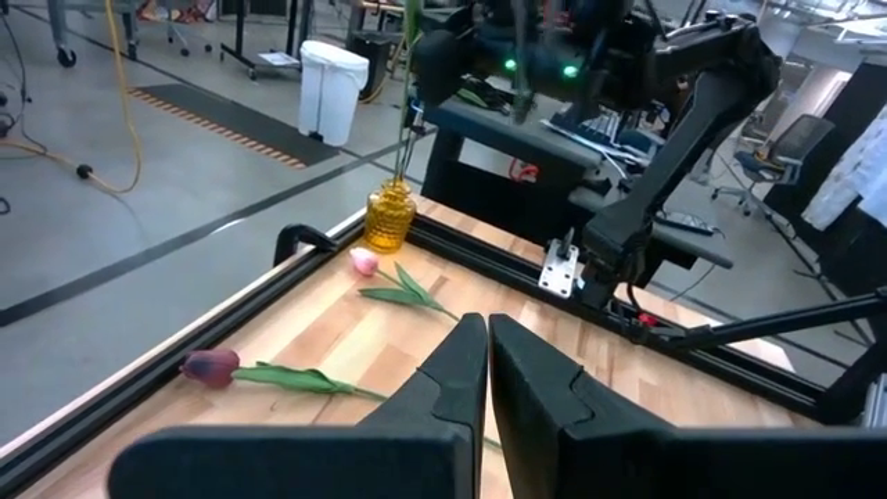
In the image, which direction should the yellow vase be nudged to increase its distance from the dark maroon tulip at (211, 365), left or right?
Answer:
right
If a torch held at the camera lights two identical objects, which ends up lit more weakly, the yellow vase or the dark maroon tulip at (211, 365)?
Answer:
the yellow vase
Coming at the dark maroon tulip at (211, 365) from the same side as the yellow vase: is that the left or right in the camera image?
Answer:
right
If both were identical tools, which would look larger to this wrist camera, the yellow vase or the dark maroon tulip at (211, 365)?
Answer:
the dark maroon tulip
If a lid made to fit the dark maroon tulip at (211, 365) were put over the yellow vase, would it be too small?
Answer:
yes
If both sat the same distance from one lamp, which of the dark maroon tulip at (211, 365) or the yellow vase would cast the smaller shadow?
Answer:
the dark maroon tulip
